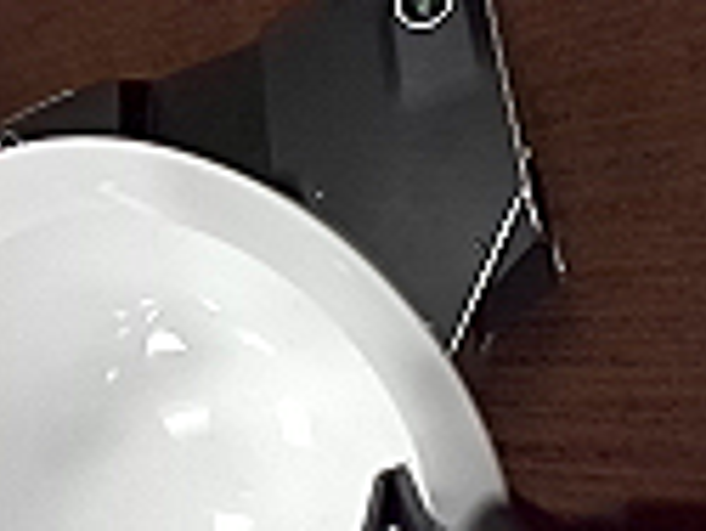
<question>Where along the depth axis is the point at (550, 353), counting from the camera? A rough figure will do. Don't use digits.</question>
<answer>Twenty-five inches</answer>
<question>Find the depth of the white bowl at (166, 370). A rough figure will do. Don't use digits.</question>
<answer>Six inches</answer>
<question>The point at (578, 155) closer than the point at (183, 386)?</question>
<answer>No</answer>
